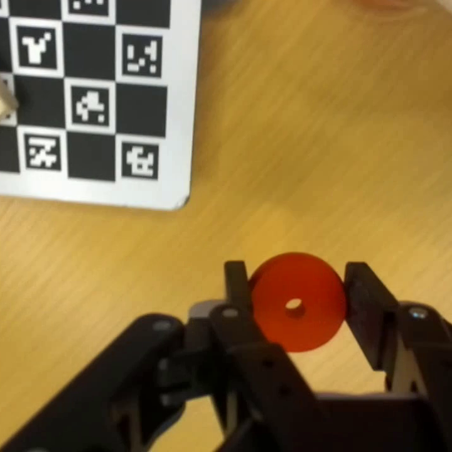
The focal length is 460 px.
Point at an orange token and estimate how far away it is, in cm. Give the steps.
Pixel: (304, 289)
Edges: (288, 252), (308, 350)
Size in pixels = √((308 − 288)² + (350 − 252)²) = 100 px
Actual size ≈ 3.6 cm
Depth = focal length × actual size / size in pixels = 460 × 3.6 / 100 = 16.6 cm
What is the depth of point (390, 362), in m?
0.130
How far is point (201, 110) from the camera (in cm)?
19.7
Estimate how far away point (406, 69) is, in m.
0.191
